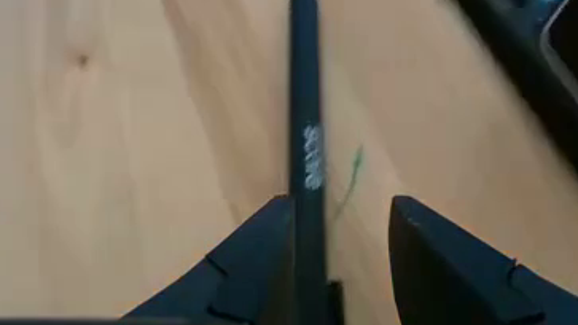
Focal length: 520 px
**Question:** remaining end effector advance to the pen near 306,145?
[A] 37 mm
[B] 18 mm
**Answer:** [A]

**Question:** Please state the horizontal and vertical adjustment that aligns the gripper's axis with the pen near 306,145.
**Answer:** left 8 mm, up 3 mm

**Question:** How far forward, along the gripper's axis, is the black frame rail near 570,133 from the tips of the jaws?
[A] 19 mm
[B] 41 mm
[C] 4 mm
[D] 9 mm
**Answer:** [B]

